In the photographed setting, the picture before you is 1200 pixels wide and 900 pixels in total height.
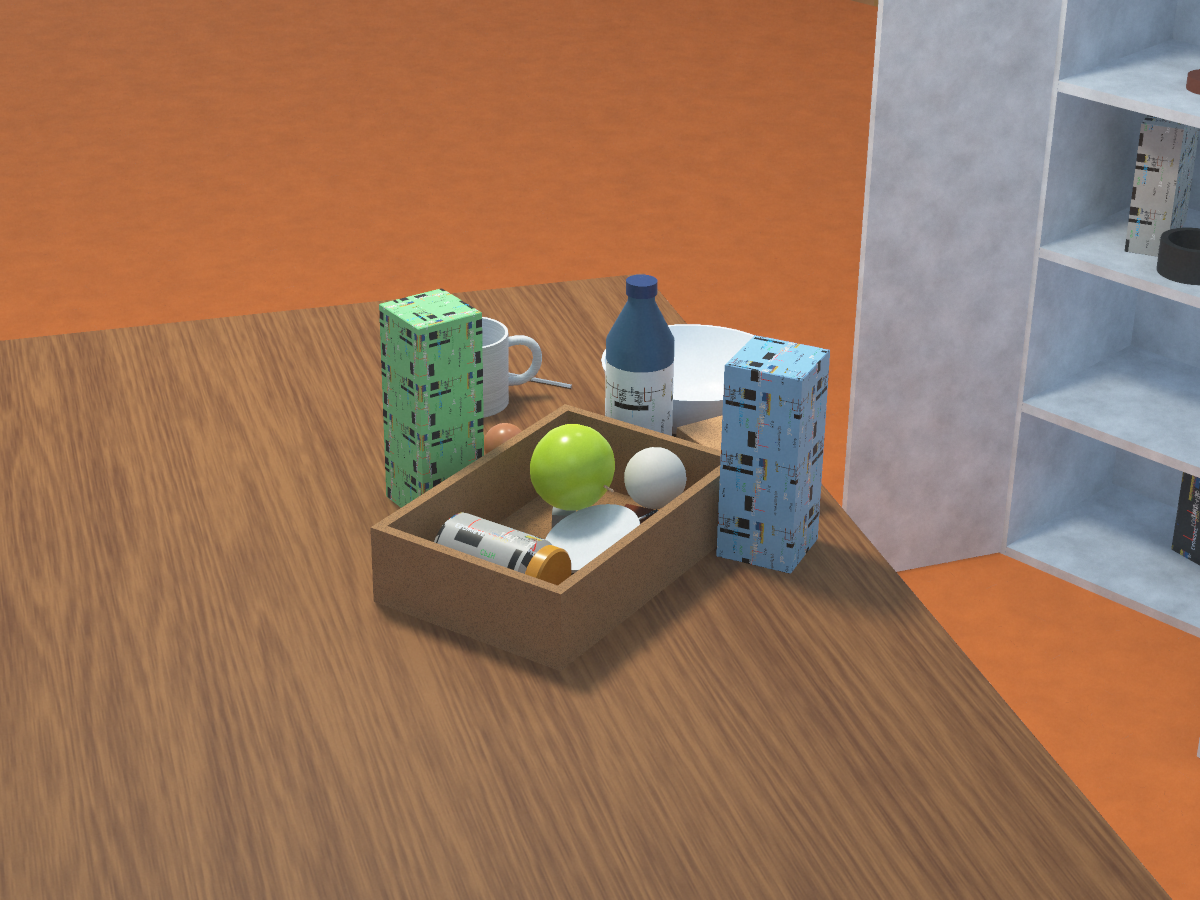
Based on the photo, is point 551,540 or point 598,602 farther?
point 551,540

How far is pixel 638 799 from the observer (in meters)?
1.636

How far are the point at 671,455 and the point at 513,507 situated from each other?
0.575 ft

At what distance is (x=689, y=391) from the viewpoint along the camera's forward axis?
7.447 feet

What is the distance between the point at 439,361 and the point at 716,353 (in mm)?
425

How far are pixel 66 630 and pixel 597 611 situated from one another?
18.02 inches

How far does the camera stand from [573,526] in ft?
6.388

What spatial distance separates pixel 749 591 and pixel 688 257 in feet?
8.278

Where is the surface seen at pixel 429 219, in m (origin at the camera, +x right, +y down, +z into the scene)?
(-0.363, -0.491, 4.560)

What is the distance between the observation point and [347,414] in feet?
7.304

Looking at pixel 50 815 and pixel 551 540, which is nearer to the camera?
pixel 50 815

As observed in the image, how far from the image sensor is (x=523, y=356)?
236.1 centimetres

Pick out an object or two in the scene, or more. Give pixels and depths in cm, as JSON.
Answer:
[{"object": "bottle", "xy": [640, 361], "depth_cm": 203.6}]

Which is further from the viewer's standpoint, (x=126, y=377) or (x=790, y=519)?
(x=126, y=377)

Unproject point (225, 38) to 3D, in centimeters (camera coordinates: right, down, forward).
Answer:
(-100.6, -110.5, 575.2)

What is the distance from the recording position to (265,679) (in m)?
1.778

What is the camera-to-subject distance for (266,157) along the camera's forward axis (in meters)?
4.901

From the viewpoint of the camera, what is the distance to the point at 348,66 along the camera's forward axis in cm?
553.8
